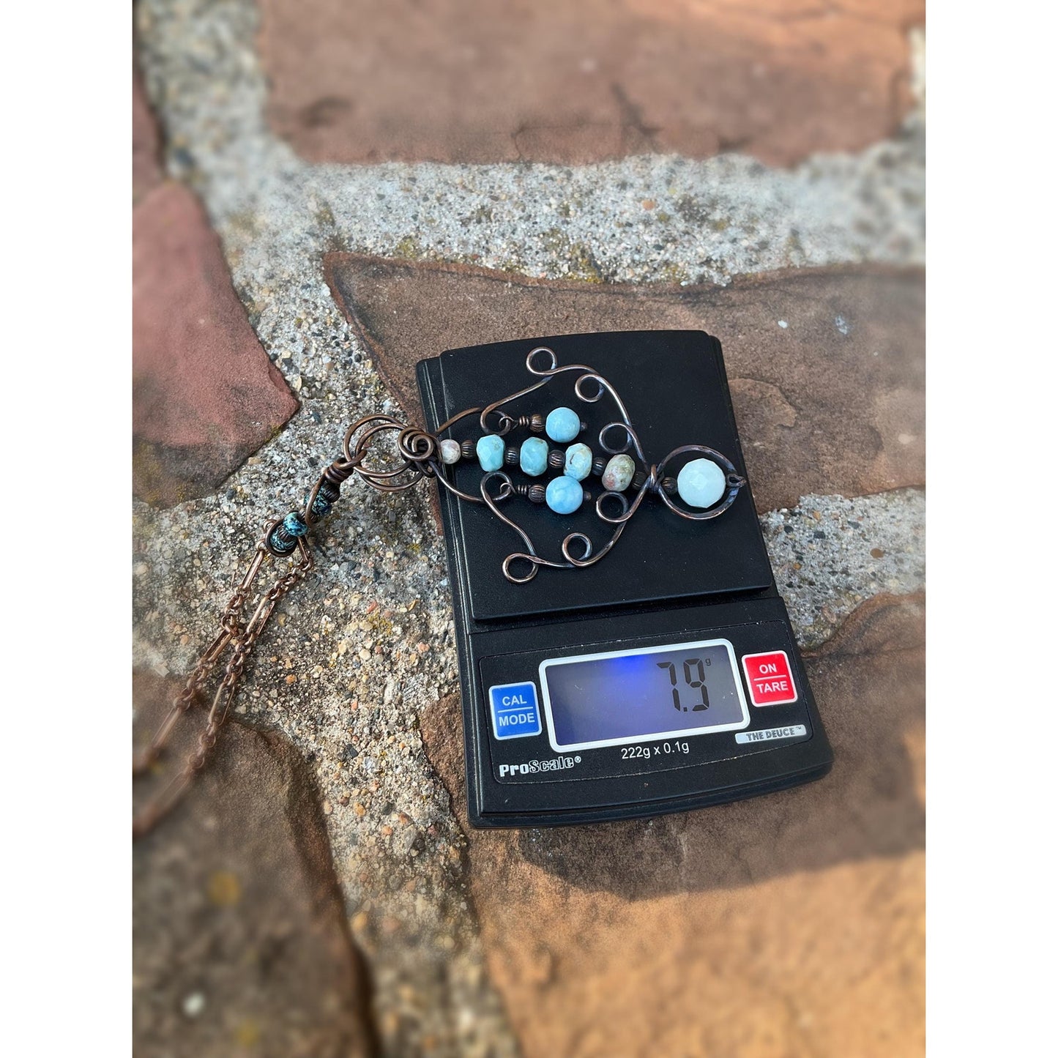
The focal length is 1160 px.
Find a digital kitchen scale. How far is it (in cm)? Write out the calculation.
Pixel: (620, 623)
Edges: (570, 335), (658, 813)
Apparent span = sqrt((658 - 570)^2 + (813 - 335)^2) = 486 px
Actual span: about 10.1 cm
Depth = focal length * actual span / apparent span = 1160 * 10.1 / 486 = 24.1 cm
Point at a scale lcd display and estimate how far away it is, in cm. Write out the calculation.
Pixel: (641, 694)
Edges: (544, 705), (741, 686)
Apparent span = sqrt((741 - 544)^2 + (705 - 686)^2) = 198 px
Actual span: about 4.1 cm
Depth = focal length * actual span / apparent span = 1160 * 4.1 / 198 = 24.0 cm
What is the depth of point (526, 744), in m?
0.23
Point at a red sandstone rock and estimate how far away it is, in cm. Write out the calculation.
Pixel: (192, 356)
Edges: (170, 182), (209, 490)
Apparent span = sqrt((209 - 170)^2 + (490 - 182)^2) = 310 px
Actual span: about 7.8 cm
Depth = focal length * actual span / apparent span = 1160 * 7.8 / 310 = 29.2 cm
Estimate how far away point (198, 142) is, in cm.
33.7
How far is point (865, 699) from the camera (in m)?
0.27
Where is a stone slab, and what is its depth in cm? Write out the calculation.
Pixel: (765, 326)
Edges: (329, 280), (922, 394)
Apparent span = sqrt((922 - 329)^2 + (394 - 280)^2) = 604 px
Actual span: about 16.0 cm
Depth = focal length * actual span / apparent span = 1160 * 16.0 / 604 = 30.7 cm
